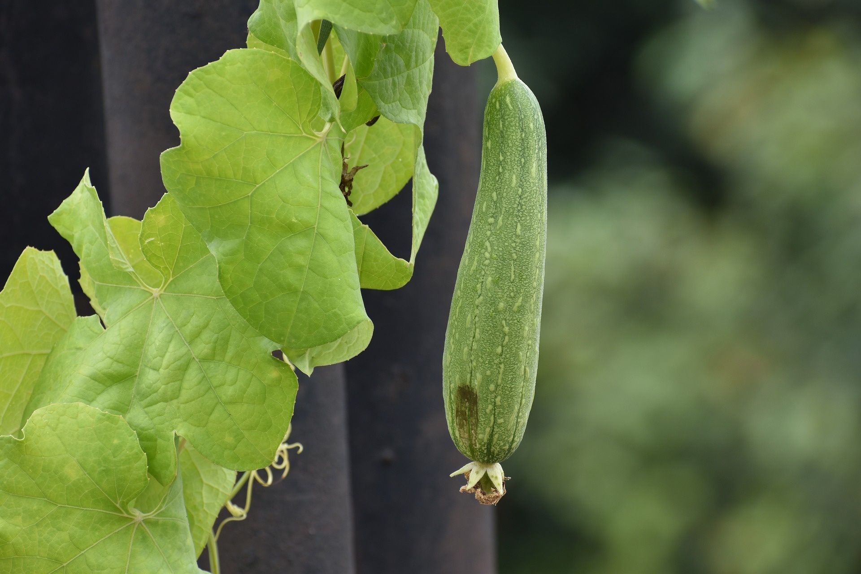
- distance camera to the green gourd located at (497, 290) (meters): 0.567
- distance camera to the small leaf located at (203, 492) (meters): 0.637
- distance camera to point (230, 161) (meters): 0.519
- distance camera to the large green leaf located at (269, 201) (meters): 0.520
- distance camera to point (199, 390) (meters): 0.562
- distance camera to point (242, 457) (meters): 0.561
